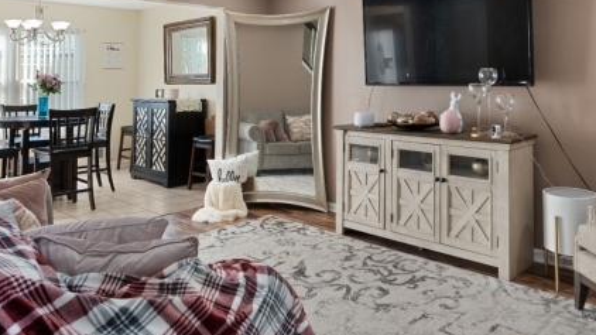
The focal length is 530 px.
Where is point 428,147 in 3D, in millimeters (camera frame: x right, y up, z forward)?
(921, 142, 3687)

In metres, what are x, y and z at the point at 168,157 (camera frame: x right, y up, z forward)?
(-1.54, 0.13, 6.51)

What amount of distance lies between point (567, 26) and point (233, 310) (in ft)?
10.1

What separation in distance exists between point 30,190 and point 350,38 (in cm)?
310

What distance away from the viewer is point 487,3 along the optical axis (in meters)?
3.55

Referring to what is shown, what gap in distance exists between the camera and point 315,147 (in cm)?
517

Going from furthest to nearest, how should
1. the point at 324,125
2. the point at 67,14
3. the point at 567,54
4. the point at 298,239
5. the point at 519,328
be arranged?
the point at 67,14 > the point at 324,125 > the point at 298,239 > the point at 567,54 > the point at 519,328

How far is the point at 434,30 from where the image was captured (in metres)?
3.93

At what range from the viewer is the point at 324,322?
2721 millimetres

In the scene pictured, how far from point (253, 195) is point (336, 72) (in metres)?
1.49

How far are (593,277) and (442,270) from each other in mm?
1013

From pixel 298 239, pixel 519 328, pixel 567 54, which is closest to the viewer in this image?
pixel 519 328

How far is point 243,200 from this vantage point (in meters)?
5.27

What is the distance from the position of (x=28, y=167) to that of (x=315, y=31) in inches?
130

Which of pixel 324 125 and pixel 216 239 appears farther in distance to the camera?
pixel 324 125

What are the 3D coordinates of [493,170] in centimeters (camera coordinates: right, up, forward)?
(125, -2, 333)

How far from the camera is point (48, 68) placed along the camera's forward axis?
24.1 feet

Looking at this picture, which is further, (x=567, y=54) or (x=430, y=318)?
(x=567, y=54)

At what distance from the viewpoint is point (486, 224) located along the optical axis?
3404 millimetres

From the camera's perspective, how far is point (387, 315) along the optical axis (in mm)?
2791

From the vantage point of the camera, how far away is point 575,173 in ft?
11.4

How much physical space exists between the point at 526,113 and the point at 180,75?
15.5ft
